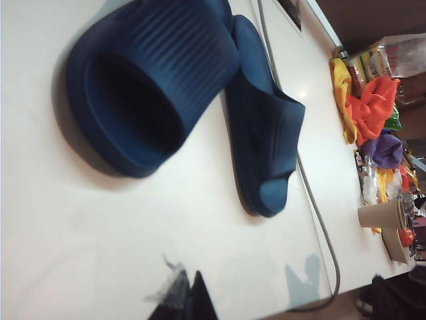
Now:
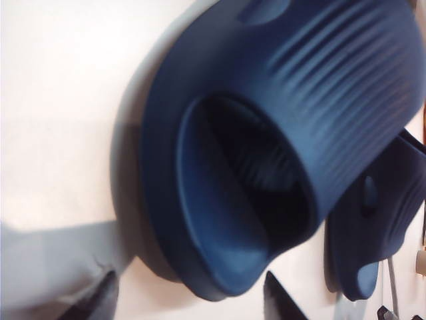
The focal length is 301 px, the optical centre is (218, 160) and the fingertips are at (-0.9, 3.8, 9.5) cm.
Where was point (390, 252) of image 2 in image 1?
[277, 169]
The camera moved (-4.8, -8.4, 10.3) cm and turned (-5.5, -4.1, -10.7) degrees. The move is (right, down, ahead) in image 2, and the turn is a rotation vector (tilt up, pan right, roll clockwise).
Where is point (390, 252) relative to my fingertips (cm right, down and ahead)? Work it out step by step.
Match in image 1: (277, 169)
Lens distortion: small
With the camera's turn undone = (277, 169) rotated by (5.5, 4.1, 10.7) degrees = (300, 153)
Disparity in y = 153 - 252 = -99 px
Pixels from centre = 153 - 160 = -7 px
Depth = (focal length * move down - pixels from centre * move ahead) / disparity = (301 * (-8.4) - (-7) * 10.3) / (-99) = (-2528.4 - (-72.1)) / (-99) = -2456.3 / (-99) = 24.8 cm
Right of the camera ≈ 14.0 cm
Down from the camera ≈ 7.5 cm
From the fingertips = (right, down, depth) - fingertips = (14.0, 7.5, 24.8) - (-0.9, 3.8, 9.5) = (14.9, 3.7, 15.3) cm
Would the fingertips close on that exact spot? no
